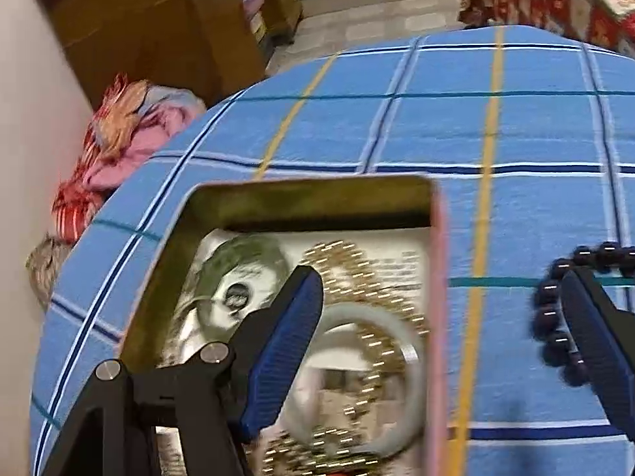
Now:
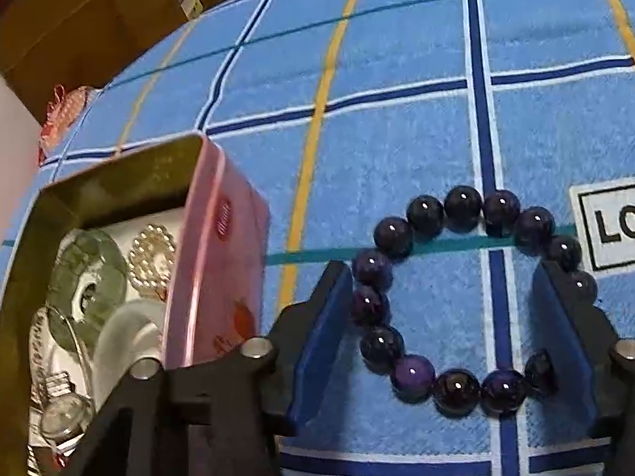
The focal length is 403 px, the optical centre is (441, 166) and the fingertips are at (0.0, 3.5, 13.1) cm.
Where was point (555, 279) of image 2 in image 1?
out of view
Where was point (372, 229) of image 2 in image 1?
[547, 266]
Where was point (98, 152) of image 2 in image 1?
[237, 160]
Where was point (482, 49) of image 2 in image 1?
[610, 143]
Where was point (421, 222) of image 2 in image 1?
[580, 264]
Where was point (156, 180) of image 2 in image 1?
[328, 203]
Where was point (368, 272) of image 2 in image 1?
[548, 295]
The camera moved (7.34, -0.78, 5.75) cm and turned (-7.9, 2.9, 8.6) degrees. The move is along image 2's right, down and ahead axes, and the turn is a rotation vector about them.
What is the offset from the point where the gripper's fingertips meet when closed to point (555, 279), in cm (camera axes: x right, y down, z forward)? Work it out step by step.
Same point in image 1: out of view, so can't triangulate
Depth by eye ≈ 10.5 cm
Right of the camera ≈ 3.2 cm
Down from the camera ≈ 3.1 cm
Offset = (right, down, depth) - fingertips = (3.2, 3.1, 10.5) - (0.0, 3.5, 13.1) = (3.2, -0.4, -2.6) cm
Would closing now pinch that exact spot? maybe
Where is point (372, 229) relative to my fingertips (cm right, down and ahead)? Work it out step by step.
Same point in image 1: (547, 266)
Lens distortion: small
Without the rotation = (547, 266) rotated by (7.9, -2.9, -8.6) degrees = (533, 193)
Parallax in x = 533 - 372 = 161 px
Pixels from centre = 533 - 441 = 92 px
Depth = (focal length * move right - pixels from centre * move ahead) / parallax = (403 * 7.34 - 92 * 5.75) / 161 = (2958.02 - 529) / 161 = 2429.02 / 161 = 15.1 cm
Right of the camera = (x - centre x) * depth / focal length = (372 - 441) * 15.1 / 403 = -2.6 cm
Down from the camera = (y - centre y) * depth / focal length = (229 - 166) * 15.1 / 403 = 2.4 cm
Offset = (right, down, depth) - fingertips = (-2.6, 2.4, 15.1) - (0.0, 3.5, 13.1) = (-2.6, -1.1, 2.0) cm
Would closing now pinch that exact spot? no
